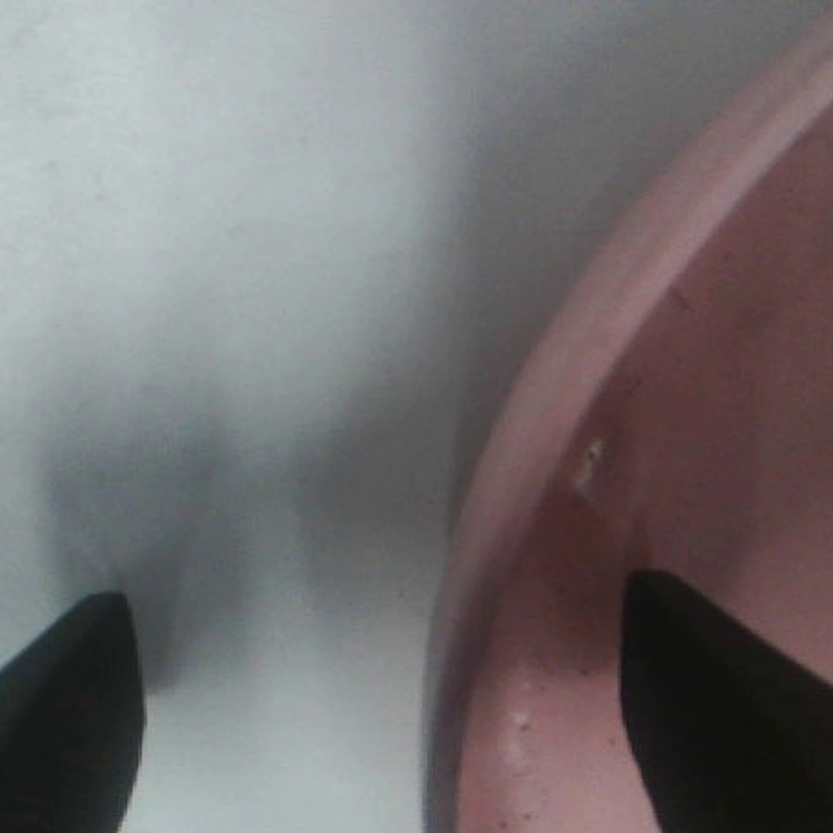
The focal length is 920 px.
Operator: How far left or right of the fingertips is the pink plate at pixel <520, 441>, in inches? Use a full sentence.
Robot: I need to move sideways to line up with the pink plate at pixel <520, 441>, and the move is 0.8 inches right.
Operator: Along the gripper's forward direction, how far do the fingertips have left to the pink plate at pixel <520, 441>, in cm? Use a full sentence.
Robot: The approach-axis offset between the TCP and the pink plate at pixel <520, 441> is 0.7 centimeters.
